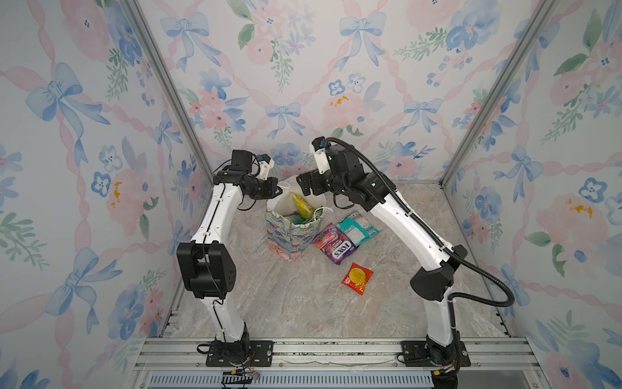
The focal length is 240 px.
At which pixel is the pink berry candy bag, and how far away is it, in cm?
(332, 241), 98.3 cm
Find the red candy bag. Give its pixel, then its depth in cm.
(357, 277), 90.0 cm
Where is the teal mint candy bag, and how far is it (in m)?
(358, 232), 1.011 m
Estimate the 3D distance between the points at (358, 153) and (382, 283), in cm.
58.4
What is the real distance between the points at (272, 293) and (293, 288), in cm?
8.0
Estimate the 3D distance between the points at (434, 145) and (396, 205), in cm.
76.1
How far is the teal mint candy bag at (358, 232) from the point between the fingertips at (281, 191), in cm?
36.9
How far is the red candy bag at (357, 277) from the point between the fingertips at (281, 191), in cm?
42.8
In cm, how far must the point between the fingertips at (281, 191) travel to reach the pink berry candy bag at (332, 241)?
29.6
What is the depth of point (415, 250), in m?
0.517
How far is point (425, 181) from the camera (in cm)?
127.4
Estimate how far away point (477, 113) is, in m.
0.983
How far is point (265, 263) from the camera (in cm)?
95.0
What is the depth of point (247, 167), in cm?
71.0
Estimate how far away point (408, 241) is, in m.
0.519
